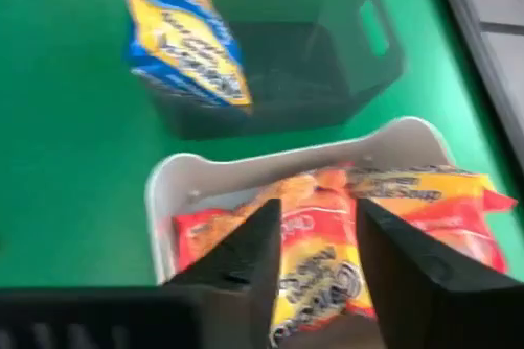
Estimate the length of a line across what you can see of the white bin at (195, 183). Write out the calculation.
Real size: about 18.6 cm
Opposite edges: (149, 226), (413, 117)
Apparent size = sqrt((413 - 149)^2 + (226 - 117)^2) = 286 px
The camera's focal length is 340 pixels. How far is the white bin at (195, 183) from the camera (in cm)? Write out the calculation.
Depth = focal length * real size / apparent size = 340 * 18.6 / 286 = 22.1 cm
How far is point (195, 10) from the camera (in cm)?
23.4
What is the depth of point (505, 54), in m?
1.733
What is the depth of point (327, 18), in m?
0.345
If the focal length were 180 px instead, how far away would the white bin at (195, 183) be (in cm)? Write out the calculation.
Depth = focal length * real size / apparent size = 180 * 18.6 / 286 = 11.7 cm
